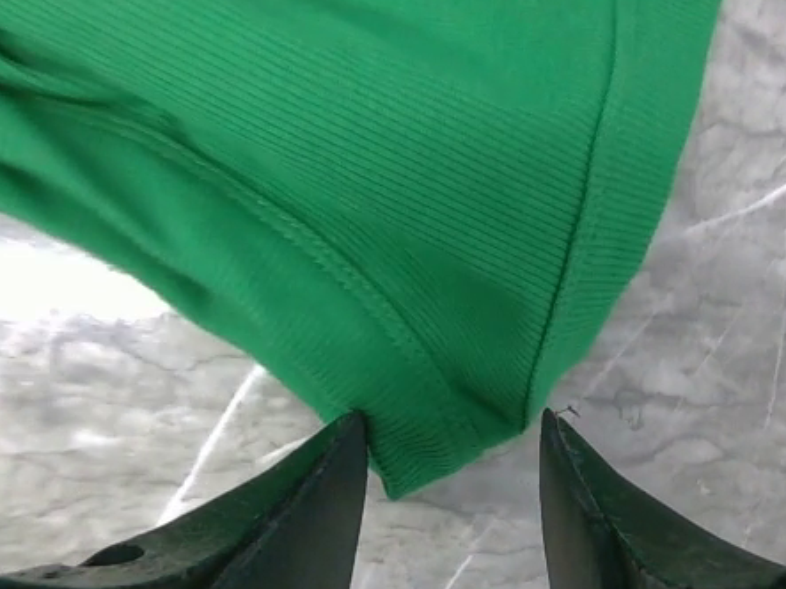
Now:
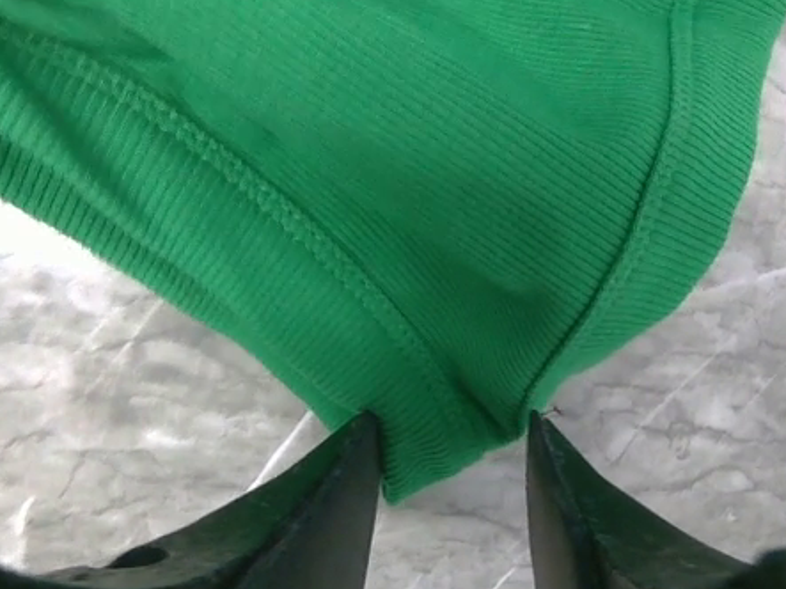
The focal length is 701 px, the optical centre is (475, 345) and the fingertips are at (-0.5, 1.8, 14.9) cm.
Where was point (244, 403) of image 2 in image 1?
[166, 398]
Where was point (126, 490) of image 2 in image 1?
[65, 491]
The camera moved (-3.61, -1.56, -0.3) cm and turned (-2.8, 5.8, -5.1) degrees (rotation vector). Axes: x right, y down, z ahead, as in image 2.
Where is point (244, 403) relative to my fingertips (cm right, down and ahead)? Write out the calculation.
Match in image 1: (166, 398)
Lens distortion: small
Corrected for the turn = (166, 398) rotated by (2.8, -5.8, 5.1) degrees = (75, 333)
Disparity in x = 75 - 244 = -169 px
Pixels from centre = 75 - 475 = -400 px
Depth = (focal length · move right - pixels from centre · move ahead) / disparity = (701 · (-3.61) - (-400) · (-0.3)) / (-169) = (-2530.61 - 120) / (-169) = -2650.61 / (-169) = 15.7 cm
Right of the camera = (x - centre x) · depth / focal length = (244 - 475) · 15.7 / 701 = -5.2 cm
Down from the camera = (y - centre y) · depth / focal length = (403 - 345) · 15.7 / 701 = 1.3 cm
Offset = (right, down, depth) - fingertips = (-5.2, 1.3, 15.7) - (-0.5, 1.8, 14.9) = (-4.7, -0.5, 0.8) cm
Is that point where the fingertips would close? maybe
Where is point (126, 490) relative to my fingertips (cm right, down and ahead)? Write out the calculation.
Match in image 1: (65, 491)
Lens distortion: small
Corrected for the turn = (65, 491) rotated by (2.8, -5.8, 5.1) degrees = (-44, 422)
Disparity in x = -44 - 126 = -170 px
Pixels from centre = -44 - 475 = -519 px
Depth = (focal length · move right - pixels from centre · move ahead) / disparity = (701 · (-3.61) - (-519) · (-0.3)) / (-170) = (-2530.61 - 155.7) / (-170) = -2686.31 / (-170) = 15.8 cm
Right of the camera = (x - centre x) · depth / focal length = (126 - 475) · 15.8 / 701 = -7.9 cm
Down from the camera = (y - centre y) · depth / focal length = (490 - 345) · 15.8 / 701 = 3.3 cm
Offset = (right, down, depth) - fingertips = (-7.9, 3.3, 15.8) - (-0.5, 1.8, 14.9) = (-7.4, 1.5, 0.9) cm
Is that point where the fingertips would close? no
